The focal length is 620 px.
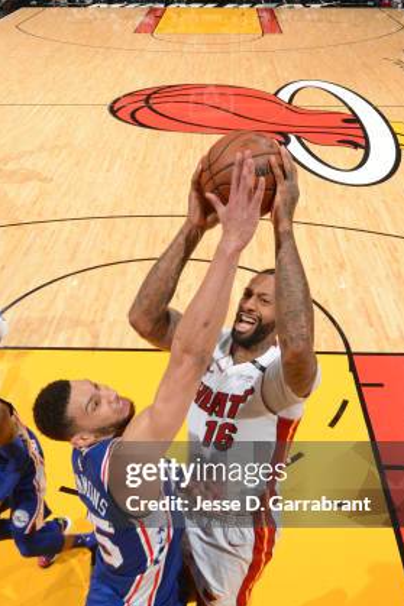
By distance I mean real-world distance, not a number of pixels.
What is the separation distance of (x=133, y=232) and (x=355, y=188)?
2841 millimetres

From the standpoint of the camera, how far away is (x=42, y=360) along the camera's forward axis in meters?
4.78

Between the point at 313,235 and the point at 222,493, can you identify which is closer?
the point at 222,493

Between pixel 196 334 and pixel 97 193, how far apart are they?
246 inches

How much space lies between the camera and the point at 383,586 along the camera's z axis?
10.4ft

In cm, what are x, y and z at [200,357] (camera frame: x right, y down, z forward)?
(0, 15, 163)

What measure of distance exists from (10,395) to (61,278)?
171 cm

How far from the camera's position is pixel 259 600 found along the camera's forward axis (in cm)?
308

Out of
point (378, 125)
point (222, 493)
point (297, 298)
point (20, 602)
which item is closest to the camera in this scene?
point (297, 298)

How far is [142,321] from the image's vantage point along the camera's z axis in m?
2.08

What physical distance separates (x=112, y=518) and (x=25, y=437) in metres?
1.14

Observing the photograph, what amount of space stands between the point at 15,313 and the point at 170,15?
1551 centimetres

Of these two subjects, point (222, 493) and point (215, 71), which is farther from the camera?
point (215, 71)

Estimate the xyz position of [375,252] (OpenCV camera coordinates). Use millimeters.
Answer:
(1732, -500, 6347)

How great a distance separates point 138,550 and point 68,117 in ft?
29.6

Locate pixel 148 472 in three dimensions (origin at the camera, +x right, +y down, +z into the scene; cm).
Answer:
(-15, 48, 175)

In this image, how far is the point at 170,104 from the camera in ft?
34.6

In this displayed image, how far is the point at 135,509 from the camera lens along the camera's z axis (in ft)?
6.38

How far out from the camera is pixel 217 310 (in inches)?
63.4

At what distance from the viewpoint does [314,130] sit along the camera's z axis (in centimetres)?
930

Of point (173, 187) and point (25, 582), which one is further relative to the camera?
point (173, 187)

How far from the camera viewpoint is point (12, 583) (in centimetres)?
314

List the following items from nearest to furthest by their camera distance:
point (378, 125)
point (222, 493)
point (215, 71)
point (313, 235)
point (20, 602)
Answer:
point (222, 493) → point (20, 602) → point (313, 235) → point (378, 125) → point (215, 71)
